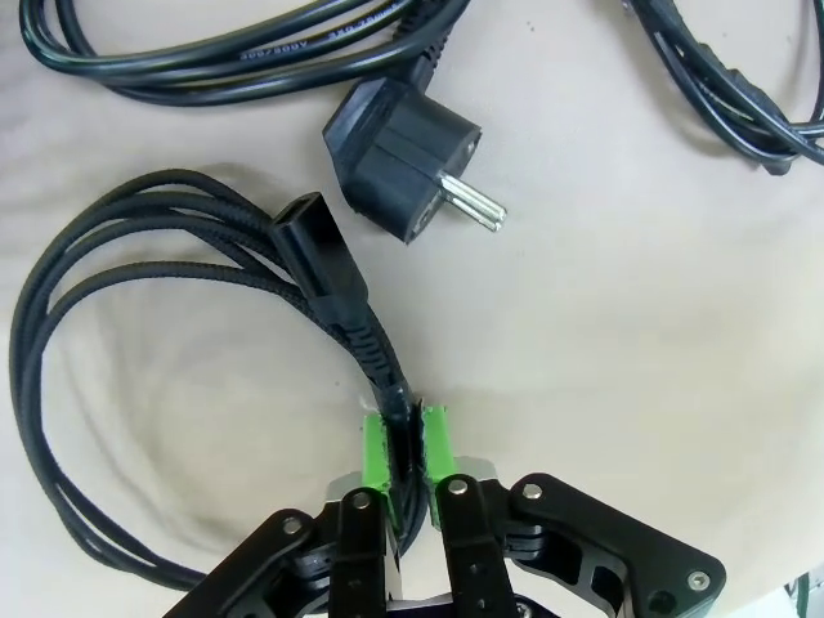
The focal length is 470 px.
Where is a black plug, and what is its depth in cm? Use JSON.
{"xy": [402, 151], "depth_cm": 10.8}
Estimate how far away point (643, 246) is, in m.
0.154
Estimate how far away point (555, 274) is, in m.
0.155
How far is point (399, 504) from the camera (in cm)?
14.5
